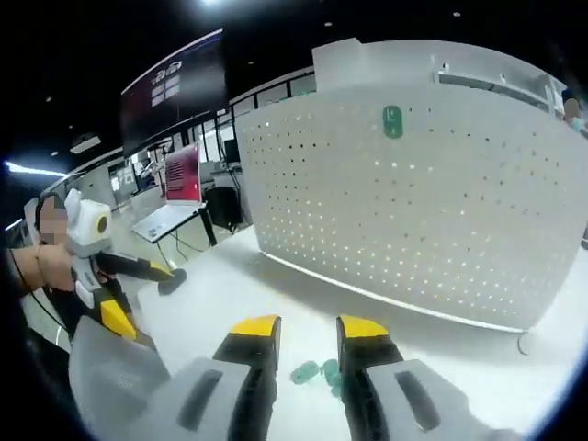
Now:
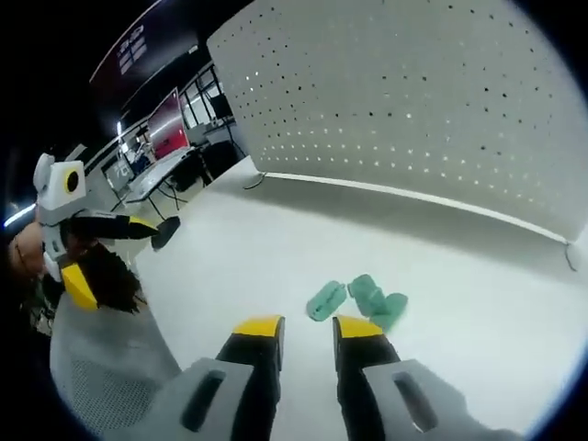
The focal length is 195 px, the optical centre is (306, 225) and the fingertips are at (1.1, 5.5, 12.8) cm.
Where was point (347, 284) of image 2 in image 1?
[320, 365]
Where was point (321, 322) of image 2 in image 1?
[299, 387]
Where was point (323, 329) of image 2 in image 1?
[301, 391]
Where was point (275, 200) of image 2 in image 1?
[270, 282]
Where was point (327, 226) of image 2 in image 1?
[311, 317]
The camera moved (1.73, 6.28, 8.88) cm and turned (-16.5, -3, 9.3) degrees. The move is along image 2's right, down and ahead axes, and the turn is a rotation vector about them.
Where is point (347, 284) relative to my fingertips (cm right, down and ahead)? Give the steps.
Match in image 1: (320, 365)
Lens distortion: too large to triangulate
Depth ≈ 19.9 cm
Right of the camera ≈ 4.4 cm
Down from the camera ≈ 6.3 cm
Offset = (right, down, depth) − fingertips = (4.4, 6.3, 19.9) − (1.1, 5.5, 12.8) = (3.3, 0.8, 7.1) cm
Would closing now pinch that exact spot? no
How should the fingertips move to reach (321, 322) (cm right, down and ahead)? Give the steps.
Match in image 1: (299, 387)
Lens distortion: too large to triangulate
Depth ≈ 17.4 cm
Right of the camera ≈ 1.5 cm
Down from the camera ≈ 9.5 cm
Offset = (right, down, depth) − fingertips = (1.5, 9.5, 17.4) − (1.1, 5.5, 12.8) = (0.4, 4.0, 4.6) cm
Would closing now pinch that exact spot? no
